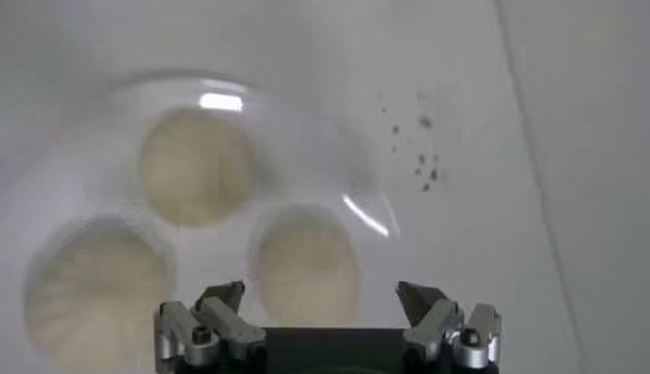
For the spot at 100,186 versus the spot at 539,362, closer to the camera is the spot at 100,186.
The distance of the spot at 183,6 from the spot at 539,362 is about 432mm.
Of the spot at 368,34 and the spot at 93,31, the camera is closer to the spot at 93,31.
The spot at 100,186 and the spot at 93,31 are 107mm apart.
